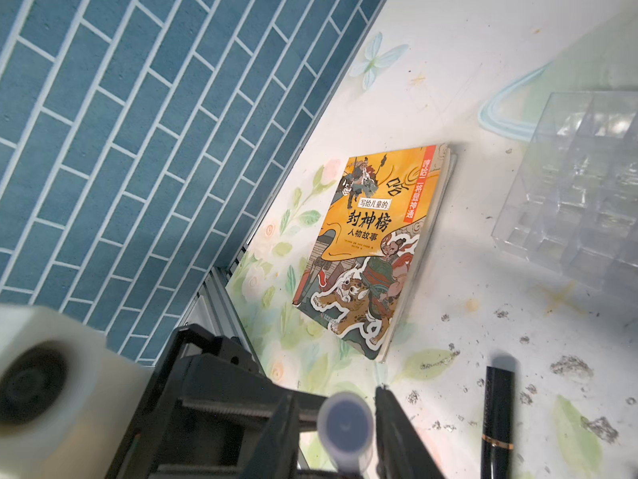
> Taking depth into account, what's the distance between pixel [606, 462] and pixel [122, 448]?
28.1 centimeters.
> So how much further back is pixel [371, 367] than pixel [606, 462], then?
12.9 centimeters.
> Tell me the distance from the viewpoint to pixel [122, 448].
11.8 centimeters.
